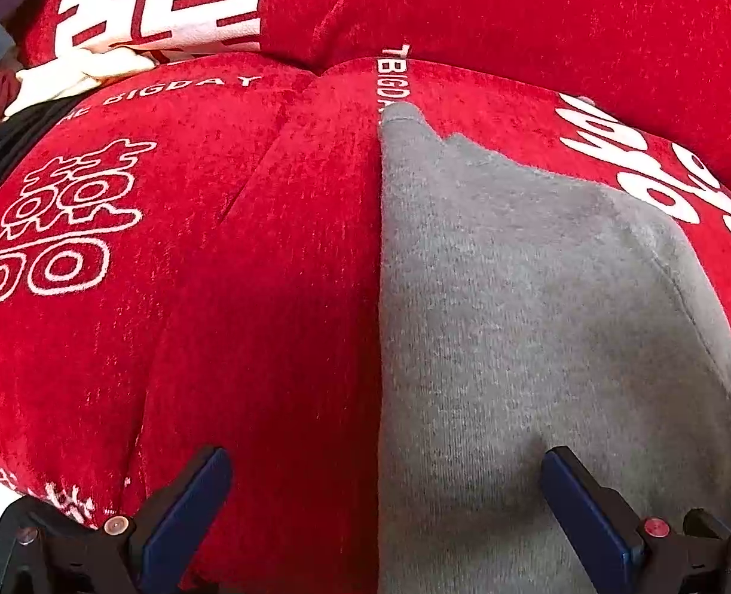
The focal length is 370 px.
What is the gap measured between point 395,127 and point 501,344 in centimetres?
14.2

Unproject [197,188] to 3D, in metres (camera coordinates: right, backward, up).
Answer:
(-0.130, -0.258, 0.087)

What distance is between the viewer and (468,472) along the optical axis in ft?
0.345

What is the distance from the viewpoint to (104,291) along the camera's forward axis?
0.650 ft

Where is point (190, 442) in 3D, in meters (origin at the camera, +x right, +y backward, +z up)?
(-0.092, -0.164, -0.072)

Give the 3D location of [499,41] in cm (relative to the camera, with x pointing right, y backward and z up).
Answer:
(14.9, -33.6, 30.5)

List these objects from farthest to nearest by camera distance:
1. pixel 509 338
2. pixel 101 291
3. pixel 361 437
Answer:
pixel 101 291 → pixel 361 437 → pixel 509 338

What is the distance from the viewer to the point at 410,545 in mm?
103

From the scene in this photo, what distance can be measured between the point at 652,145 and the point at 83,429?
2.104ft

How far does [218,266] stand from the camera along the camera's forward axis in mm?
217

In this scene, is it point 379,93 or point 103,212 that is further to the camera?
point 379,93

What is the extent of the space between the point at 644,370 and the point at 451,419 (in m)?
0.092

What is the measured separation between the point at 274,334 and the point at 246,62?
408 mm

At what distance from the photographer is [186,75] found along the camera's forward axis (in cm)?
36.2

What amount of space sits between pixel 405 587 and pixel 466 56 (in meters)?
0.487

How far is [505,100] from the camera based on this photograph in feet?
1.132

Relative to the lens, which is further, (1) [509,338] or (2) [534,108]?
(2) [534,108]

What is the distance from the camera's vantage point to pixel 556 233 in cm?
16.6

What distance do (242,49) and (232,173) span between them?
260 mm

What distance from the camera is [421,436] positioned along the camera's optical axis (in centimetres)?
11.3

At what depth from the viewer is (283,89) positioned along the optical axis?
14.80 inches

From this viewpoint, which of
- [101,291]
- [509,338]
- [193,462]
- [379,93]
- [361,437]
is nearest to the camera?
[193,462]

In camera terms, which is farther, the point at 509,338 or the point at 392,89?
the point at 392,89
